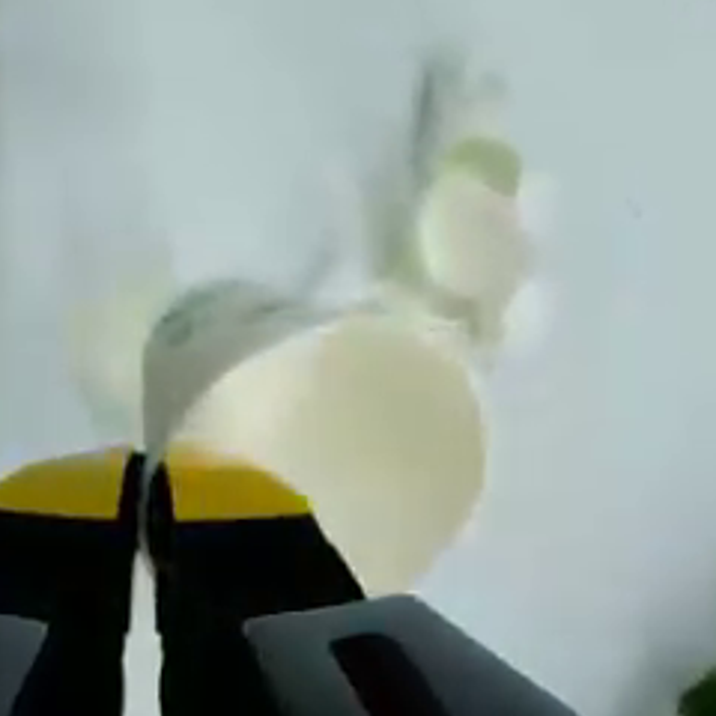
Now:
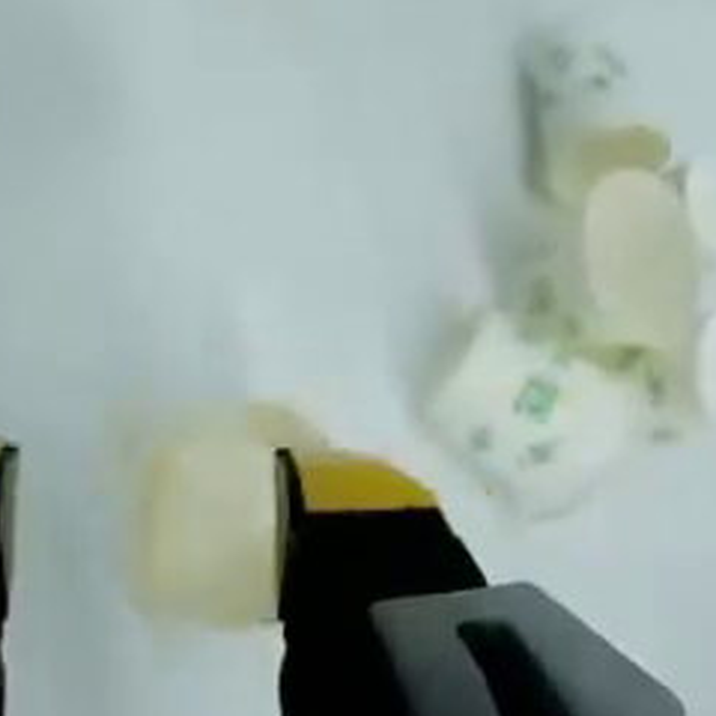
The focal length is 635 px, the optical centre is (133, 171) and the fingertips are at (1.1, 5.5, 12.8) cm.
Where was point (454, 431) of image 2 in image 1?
[317, 335]
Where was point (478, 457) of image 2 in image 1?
[334, 357]
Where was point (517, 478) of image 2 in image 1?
[356, 382]
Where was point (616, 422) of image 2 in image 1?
[443, 353]
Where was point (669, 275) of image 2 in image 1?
[490, 254]
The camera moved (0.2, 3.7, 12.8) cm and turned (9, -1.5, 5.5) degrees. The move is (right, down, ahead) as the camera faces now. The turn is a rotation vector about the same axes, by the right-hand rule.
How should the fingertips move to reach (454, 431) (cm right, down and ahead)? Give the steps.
Same point in image 1: (317, 335)
Lens distortion: too large to triangulate
Estimated depth ≈ 21.6 cm
Right of the camera ≈ 12.9 cm
Down from the camera ≈ 10.4 cm
Offset = (right, down, depth) − fingertips = (12.9, 10.4, 21.6) − (1.1, 5.5, 12.8) = (11.8, 4.9, 8.8) cm
Would closing now pinch that exact spot? no
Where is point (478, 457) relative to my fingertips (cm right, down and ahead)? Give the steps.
Same point in image 1: (334, 357)
Lens distortion: too large to triangulate
Estimated depth ≈ 21.1 cm
Right of the camera ≈ 14.0 cm
Down from the camera ≈ 11.6 cm
Offset = (right, down, depth) − fingertips = (14.0, 11.6, 21.1) − (1.1, 5.5, 12.8) = (12.9, 6.1, 8.3) cm
Would closing now pinch that exact spot? no
